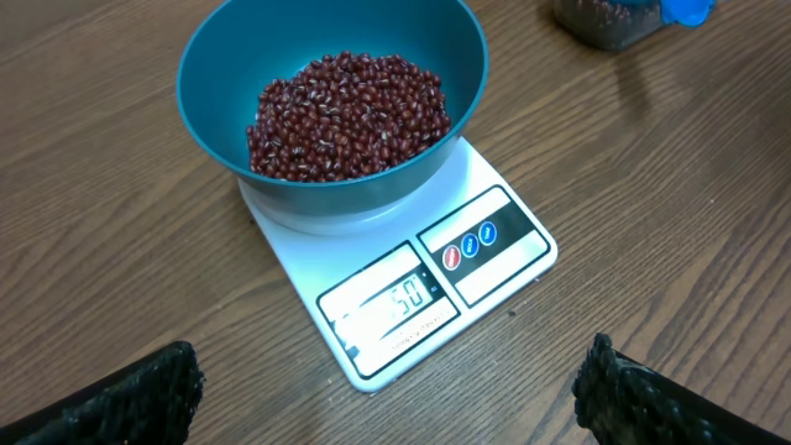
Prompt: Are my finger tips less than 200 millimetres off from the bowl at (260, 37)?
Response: No

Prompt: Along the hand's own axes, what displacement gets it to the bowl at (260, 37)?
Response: 8.9 centimetres left, 6.7 centimetres up and 21.7 centimetres forward

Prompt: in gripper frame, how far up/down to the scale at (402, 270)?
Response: 6.1 centimetres down

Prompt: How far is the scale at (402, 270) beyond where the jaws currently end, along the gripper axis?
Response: 13.7 centimetres

